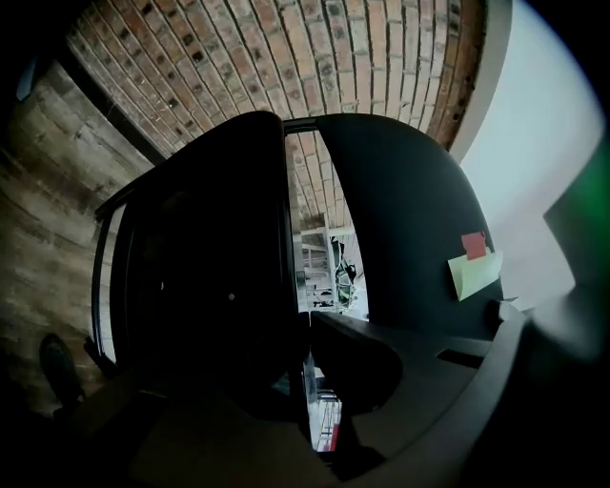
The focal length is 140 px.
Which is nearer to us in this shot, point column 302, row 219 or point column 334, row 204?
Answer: point column 334, row 204
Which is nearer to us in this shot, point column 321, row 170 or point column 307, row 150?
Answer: point column 307, row 150
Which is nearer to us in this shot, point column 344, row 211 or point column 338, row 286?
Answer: point column 344, row 211
